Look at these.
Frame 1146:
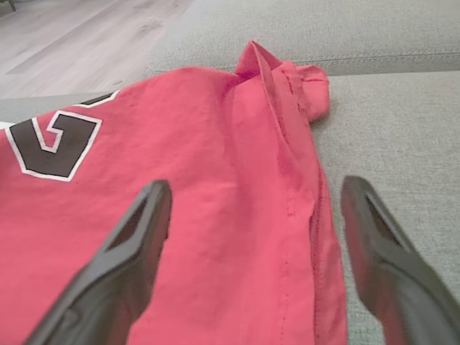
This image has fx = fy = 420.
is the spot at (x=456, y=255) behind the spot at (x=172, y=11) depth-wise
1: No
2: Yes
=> 1: No
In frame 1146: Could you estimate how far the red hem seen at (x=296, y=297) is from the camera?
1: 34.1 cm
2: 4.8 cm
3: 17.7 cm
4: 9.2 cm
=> 3: 17.7 cm
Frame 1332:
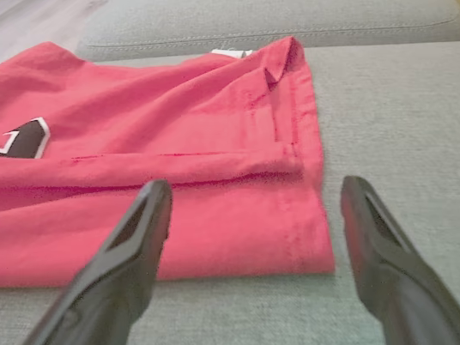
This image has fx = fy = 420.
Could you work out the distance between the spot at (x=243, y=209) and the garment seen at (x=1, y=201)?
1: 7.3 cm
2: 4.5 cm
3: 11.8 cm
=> 3: 11.8 cm
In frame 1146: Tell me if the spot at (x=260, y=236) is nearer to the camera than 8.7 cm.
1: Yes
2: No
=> 2: No
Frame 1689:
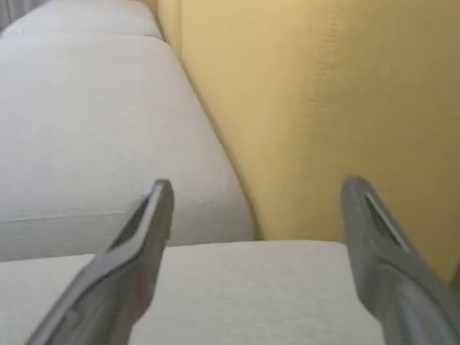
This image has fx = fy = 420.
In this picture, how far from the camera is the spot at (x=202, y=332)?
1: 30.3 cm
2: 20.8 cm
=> 1: 30.3 cm
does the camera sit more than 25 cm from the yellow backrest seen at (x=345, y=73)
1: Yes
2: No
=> 1: Yes
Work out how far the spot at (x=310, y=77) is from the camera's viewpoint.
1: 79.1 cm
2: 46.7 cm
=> 2: 46.7 cm
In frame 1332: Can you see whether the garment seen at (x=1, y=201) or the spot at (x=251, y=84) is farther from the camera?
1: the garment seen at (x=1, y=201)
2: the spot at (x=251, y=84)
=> 2: the spot at (x=251, y=84)
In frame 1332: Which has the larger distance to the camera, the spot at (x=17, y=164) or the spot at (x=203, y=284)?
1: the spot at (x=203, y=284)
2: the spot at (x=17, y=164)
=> 2: the spot at (x=17, y=164)
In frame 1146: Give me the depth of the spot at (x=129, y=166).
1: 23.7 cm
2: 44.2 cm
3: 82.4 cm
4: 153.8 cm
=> 1: 23.7 cm
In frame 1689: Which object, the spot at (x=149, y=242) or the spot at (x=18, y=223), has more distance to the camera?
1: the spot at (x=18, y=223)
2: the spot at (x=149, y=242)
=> 1: the spot at (x=18, y=223)
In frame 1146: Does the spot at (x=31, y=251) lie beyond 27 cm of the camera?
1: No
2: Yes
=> 1: No
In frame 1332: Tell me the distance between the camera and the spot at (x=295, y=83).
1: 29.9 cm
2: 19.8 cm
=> 1: 29.9 cm
